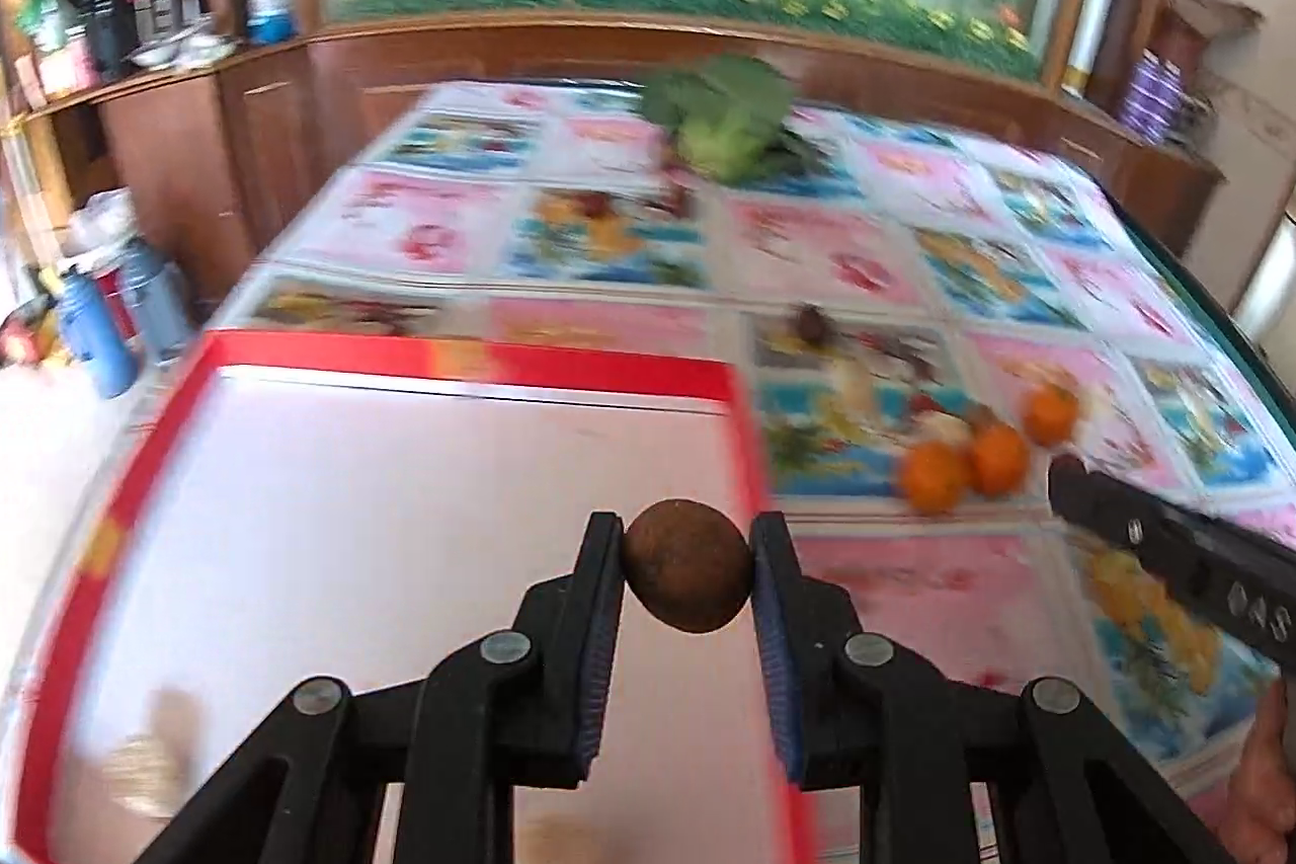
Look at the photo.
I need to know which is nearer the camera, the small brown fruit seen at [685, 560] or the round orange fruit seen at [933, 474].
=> the small brown fruit
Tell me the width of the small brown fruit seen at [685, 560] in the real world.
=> about 2.5 cm
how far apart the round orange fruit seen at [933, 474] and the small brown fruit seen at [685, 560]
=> about 17.5 cm
